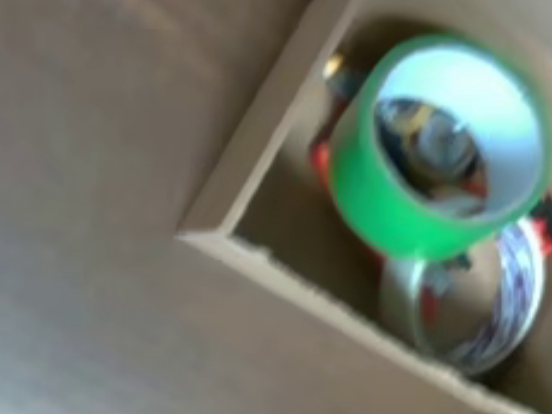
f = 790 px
The real width of the green roll is roughly 8.7 centimetres.
